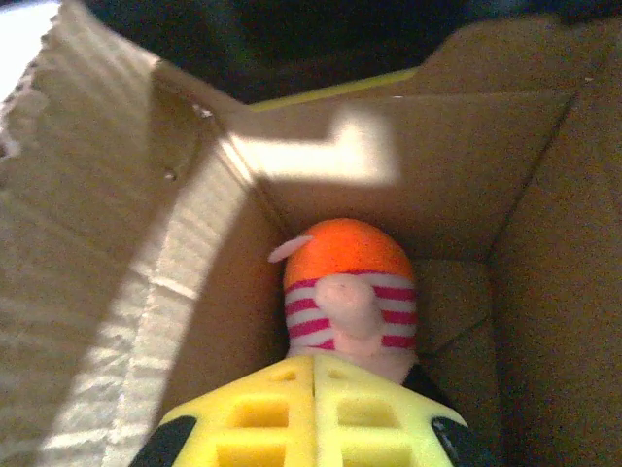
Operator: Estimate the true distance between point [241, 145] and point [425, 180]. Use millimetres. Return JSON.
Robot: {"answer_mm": 82}
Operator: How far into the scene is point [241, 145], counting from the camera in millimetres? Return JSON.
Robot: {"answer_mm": 159}
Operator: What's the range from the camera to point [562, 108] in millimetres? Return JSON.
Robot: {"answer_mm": 127}
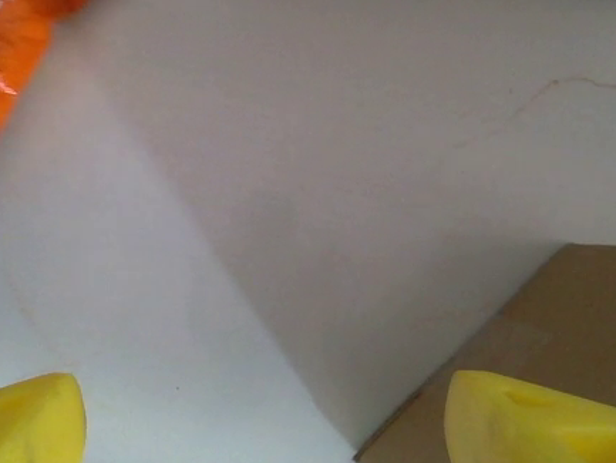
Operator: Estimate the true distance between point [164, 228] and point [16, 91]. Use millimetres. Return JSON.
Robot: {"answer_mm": 82}
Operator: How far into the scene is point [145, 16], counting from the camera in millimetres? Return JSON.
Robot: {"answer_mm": 237}
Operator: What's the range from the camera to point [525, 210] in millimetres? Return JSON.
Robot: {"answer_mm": 253}
